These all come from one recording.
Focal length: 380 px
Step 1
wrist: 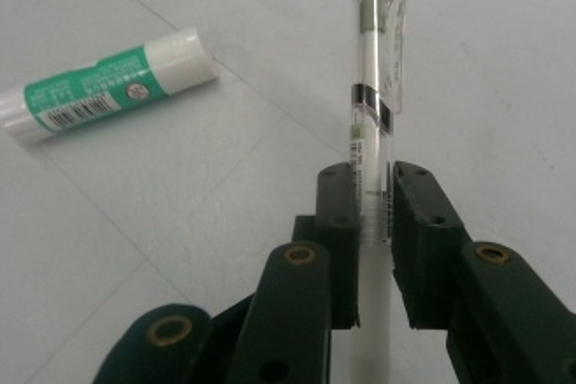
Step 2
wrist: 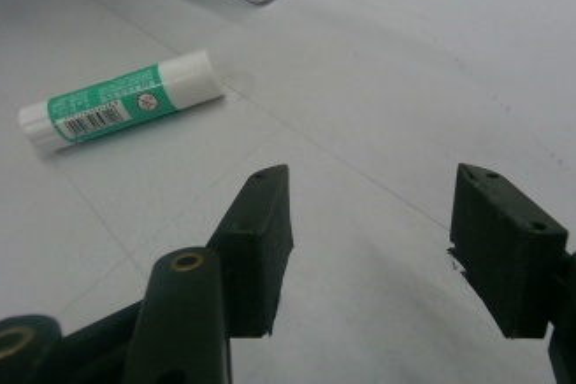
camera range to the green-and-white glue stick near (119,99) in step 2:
18.7 cm
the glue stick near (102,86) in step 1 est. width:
2.4 cm
